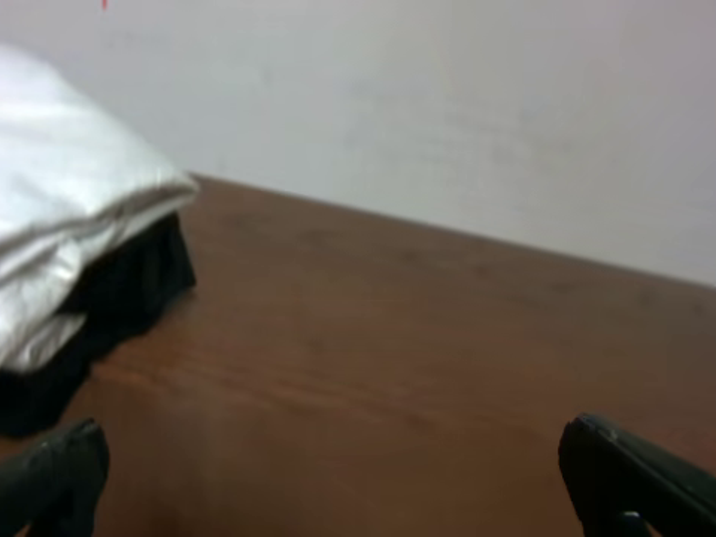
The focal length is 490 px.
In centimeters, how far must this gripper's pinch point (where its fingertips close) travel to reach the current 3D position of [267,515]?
19.2

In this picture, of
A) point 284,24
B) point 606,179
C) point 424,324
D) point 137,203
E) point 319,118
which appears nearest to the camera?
point 137,203

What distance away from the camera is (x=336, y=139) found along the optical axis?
0.59m

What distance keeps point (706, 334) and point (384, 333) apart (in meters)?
0.44

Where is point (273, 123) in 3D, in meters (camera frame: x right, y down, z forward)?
(-0.100, -0.172, 0.570)

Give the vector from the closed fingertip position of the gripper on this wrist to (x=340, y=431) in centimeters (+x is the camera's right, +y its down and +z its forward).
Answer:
(-0.6, 7.3, 22.1)

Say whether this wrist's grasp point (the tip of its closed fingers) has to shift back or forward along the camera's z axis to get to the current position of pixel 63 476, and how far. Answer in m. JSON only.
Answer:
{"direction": "back", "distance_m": 0.017}

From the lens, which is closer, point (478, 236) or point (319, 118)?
point (319, 118)

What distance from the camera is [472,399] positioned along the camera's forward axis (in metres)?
0.38

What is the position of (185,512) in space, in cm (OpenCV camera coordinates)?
(-8.8, 12.5, 24.2)

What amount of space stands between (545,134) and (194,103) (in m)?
0.42

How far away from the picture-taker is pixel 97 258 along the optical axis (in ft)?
0.89

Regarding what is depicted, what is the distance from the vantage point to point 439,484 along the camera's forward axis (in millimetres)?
303

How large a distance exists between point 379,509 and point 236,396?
11.5cm

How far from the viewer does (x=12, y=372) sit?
231mm

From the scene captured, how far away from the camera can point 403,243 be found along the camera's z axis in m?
0.58

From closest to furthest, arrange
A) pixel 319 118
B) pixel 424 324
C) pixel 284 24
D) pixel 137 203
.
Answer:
pixel 137 203 < pixel 424 324 < pixel 284 24 < pixel 319 118

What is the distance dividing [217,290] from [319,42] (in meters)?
0.30

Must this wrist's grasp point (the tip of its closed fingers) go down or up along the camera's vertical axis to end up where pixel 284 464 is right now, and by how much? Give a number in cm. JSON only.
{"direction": "down", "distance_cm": 8.2}

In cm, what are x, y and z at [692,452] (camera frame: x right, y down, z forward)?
(27.1, 14.9, 40.0)

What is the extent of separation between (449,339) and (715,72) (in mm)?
474

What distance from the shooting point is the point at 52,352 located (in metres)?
0.26

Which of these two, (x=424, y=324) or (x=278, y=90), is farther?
(x=278, y=90)

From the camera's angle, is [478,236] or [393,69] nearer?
[393,69]

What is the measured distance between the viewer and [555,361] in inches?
17.96

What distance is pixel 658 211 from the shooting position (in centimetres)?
67.9

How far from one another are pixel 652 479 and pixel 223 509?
9.12 inches
